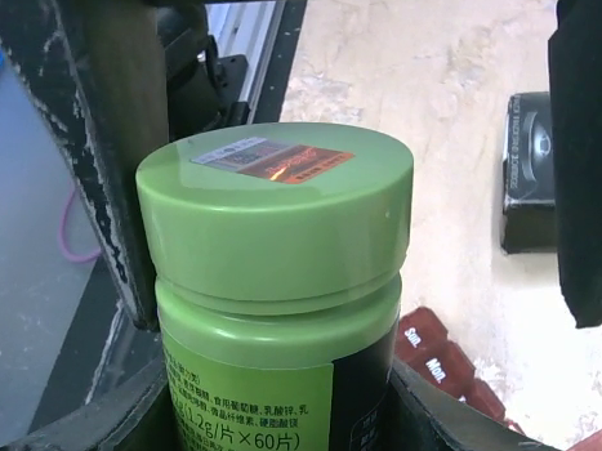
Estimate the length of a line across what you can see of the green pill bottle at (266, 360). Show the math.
Physical size ≈ 4.3 cm
Endpoints: (166, 360), (391, 360)
Apparent size = 391 − 166 = 225 px
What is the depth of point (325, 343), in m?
0.085
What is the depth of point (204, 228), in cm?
7.4
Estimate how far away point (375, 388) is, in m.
0.100
